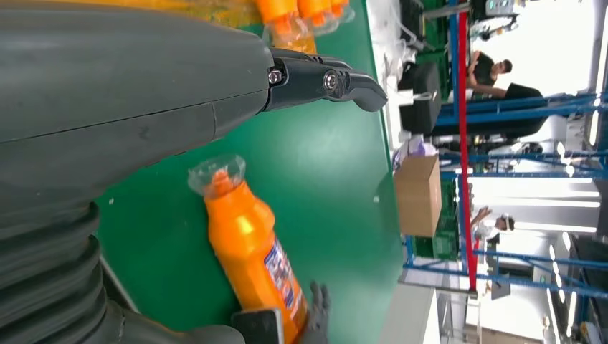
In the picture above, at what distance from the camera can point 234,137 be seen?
40.6 cm
